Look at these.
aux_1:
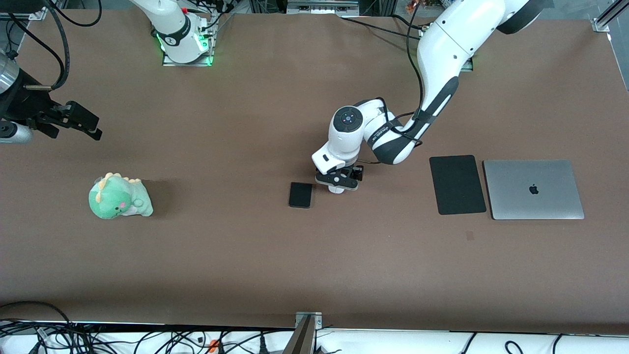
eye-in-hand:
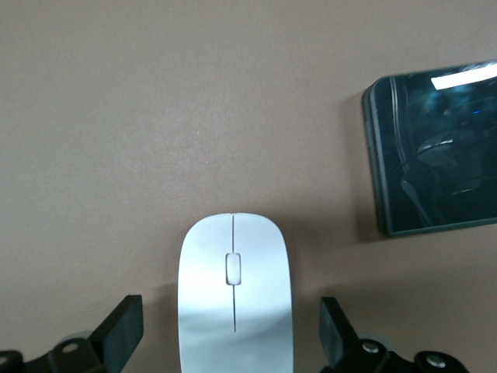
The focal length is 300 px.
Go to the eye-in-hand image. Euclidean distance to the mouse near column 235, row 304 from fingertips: 2.5 cm
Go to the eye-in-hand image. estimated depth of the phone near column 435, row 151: 15.8 cm
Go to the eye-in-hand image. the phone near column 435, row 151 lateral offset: 10.8 cm to the right
